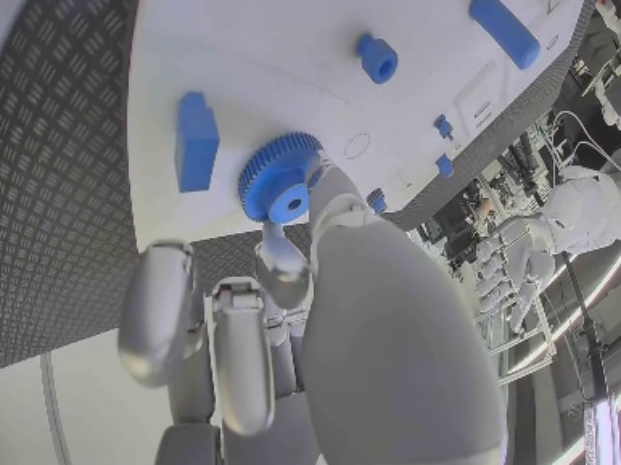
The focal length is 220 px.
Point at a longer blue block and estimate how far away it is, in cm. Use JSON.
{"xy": [197, 140], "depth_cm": 5.7}
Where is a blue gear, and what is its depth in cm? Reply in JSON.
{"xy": [272, 187], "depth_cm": 11.9}
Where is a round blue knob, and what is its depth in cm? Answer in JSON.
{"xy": [380, 60], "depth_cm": 6.7}
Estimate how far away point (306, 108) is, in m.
0.10
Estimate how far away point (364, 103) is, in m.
0.12
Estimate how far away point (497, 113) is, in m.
0.23
